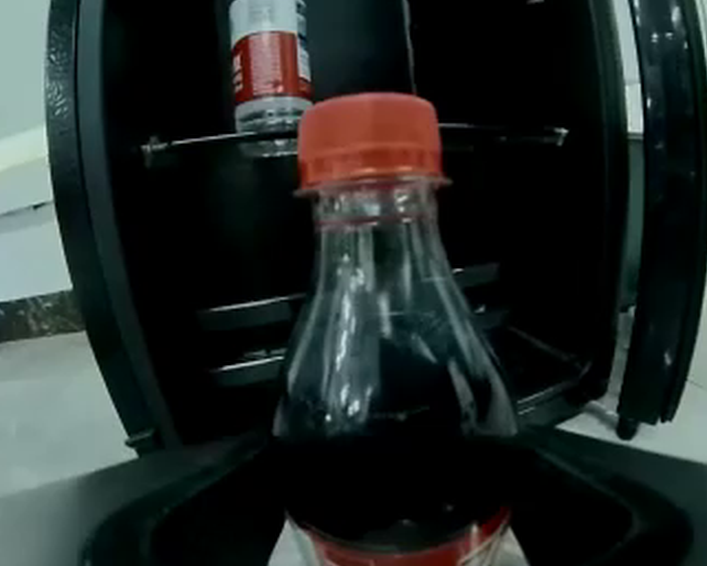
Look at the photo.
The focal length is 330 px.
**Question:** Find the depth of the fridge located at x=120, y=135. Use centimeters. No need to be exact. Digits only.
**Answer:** 15

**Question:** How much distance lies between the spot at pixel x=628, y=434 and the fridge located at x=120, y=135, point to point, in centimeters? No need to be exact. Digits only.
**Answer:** 43

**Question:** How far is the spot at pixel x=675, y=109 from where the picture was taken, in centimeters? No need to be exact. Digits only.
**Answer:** 14

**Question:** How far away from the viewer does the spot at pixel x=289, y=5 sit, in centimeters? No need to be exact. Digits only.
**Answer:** 21

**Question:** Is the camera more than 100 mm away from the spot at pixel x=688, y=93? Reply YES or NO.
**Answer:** YES.

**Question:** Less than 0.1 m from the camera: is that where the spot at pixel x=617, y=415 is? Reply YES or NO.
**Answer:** NO.

